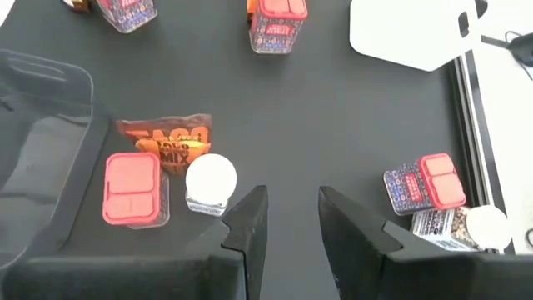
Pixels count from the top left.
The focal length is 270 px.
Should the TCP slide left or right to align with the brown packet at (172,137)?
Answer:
Going by the photo, left.
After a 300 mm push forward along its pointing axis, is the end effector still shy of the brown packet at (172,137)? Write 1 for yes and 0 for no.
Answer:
0
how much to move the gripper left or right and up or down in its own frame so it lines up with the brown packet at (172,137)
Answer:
It's 99 mm left and 21 mm down in the gripper's frame.
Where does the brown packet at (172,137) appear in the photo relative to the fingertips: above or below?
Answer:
The brown packet at (172,137) appears above the fingertips in the photo.
